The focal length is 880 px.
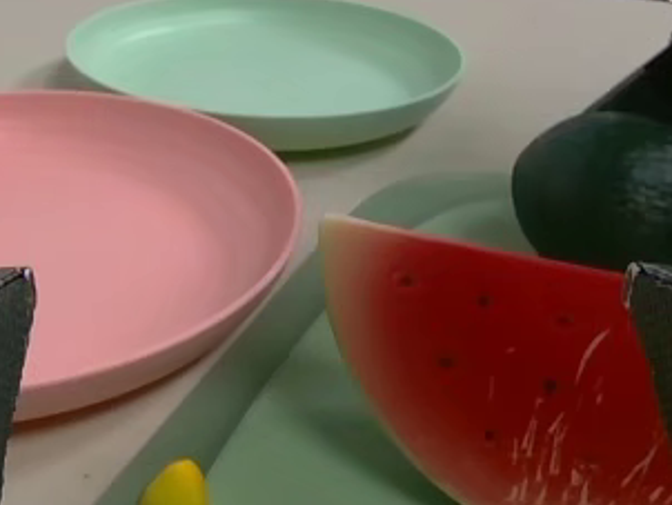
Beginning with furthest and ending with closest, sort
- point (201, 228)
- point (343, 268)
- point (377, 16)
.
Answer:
point (377, 16) → point (201, 228) → point (343, 268)

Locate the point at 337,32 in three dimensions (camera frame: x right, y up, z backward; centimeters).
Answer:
(0.0, 12.5, -49.6)

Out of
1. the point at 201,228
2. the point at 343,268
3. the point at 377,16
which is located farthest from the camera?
the point at 377,16

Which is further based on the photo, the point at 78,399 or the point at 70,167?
the point at 70,167

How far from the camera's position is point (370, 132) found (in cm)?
36.2

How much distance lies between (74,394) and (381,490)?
75mm

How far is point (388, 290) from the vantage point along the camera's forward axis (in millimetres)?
183

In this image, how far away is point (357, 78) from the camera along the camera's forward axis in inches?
17.65

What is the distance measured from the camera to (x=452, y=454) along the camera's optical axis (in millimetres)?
182

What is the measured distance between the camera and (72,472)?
203mm

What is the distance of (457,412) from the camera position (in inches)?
7.13

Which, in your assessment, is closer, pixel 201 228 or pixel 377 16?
pixel 201 228

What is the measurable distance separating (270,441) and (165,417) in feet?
0.090

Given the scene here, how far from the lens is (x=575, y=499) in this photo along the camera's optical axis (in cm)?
17.6

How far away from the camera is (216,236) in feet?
0.951

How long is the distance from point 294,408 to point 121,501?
0.167ft

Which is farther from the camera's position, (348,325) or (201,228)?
(201,228)

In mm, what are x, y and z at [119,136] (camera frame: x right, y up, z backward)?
(-85, 45, -335)

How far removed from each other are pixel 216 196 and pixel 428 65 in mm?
174

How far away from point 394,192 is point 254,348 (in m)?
0.106

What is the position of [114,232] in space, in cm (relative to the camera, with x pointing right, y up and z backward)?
(-7.6, 0.7, -29.8)

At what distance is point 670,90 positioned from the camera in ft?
1.002

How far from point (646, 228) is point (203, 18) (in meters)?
0.328
